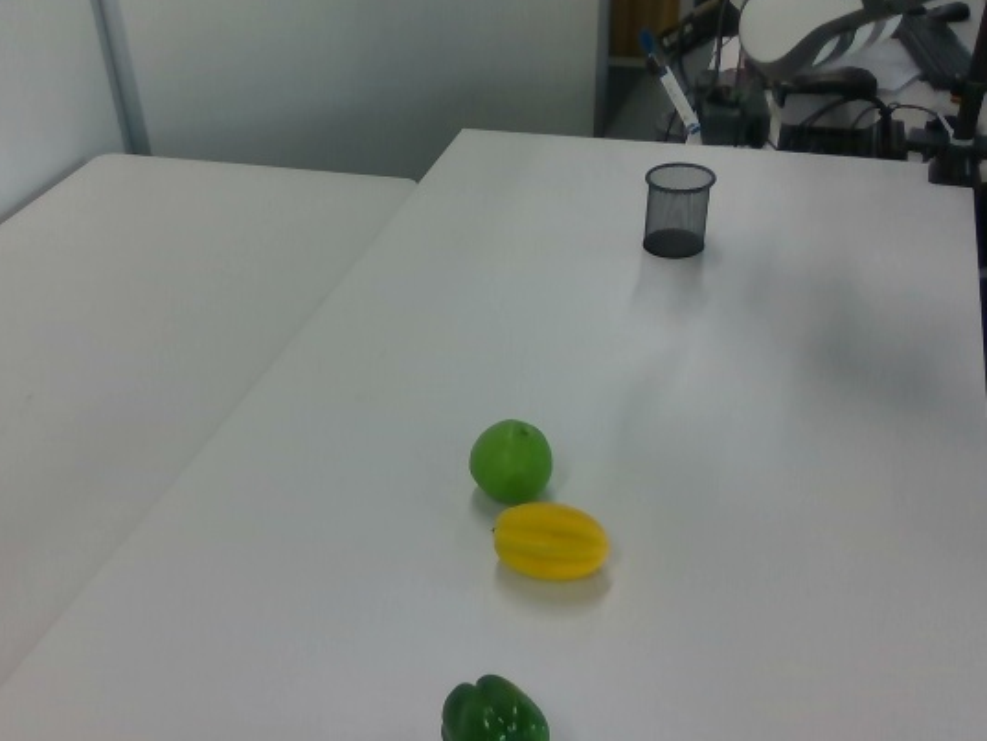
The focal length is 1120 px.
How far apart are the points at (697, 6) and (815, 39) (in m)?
0.24
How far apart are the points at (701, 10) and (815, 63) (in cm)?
20.6
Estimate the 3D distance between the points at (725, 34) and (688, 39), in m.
0.04
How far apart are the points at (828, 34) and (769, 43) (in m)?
0.06
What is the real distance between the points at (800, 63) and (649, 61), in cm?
32.3
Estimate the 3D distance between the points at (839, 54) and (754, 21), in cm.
9.8
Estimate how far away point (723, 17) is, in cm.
125.5
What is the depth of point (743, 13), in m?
1.11
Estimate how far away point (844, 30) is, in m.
1.04
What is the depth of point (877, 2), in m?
1.01
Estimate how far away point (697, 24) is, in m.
1.28
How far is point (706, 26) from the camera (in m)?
1.28
